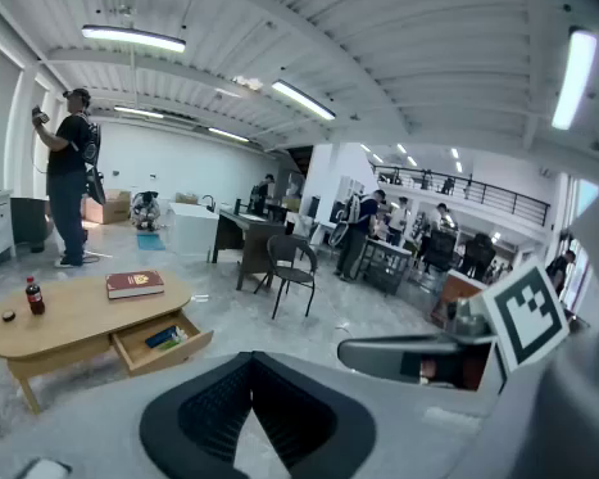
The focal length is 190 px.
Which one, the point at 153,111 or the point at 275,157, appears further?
the point at 275,157

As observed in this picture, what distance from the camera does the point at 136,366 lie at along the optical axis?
411 millimetres

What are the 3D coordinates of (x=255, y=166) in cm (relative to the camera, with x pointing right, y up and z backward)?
(-130.5, 233.8, -586.5)

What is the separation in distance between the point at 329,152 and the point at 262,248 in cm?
387.4

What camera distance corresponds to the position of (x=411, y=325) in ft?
7.638

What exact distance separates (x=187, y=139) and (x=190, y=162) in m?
0.672

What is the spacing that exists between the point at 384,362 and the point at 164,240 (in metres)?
3.515

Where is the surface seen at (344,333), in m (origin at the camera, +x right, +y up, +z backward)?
(0.460, -0.888, -1.766)

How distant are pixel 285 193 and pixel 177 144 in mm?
3431

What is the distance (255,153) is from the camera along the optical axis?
5.785m

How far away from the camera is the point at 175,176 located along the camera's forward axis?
4624mm

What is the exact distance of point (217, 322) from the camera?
134.7 centimetres

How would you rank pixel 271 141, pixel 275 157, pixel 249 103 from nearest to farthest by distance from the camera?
1. pixel 249 103
2. pixel 271 141
3. pixel 275 157

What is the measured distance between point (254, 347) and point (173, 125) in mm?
5776

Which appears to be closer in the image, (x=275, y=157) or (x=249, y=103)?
(x=249, y=103)

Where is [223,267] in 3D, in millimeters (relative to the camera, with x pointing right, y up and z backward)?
(-1007, -375, -2435)

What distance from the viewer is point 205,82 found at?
8.109 feet

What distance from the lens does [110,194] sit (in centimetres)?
278.8

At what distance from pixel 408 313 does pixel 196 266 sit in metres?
3.077

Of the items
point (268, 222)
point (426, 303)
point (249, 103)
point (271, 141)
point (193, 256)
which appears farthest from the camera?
point (271, 141)

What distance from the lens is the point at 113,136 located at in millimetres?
3317

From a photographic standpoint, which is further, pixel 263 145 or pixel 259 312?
pixel 263 145

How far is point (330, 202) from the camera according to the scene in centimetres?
451.7
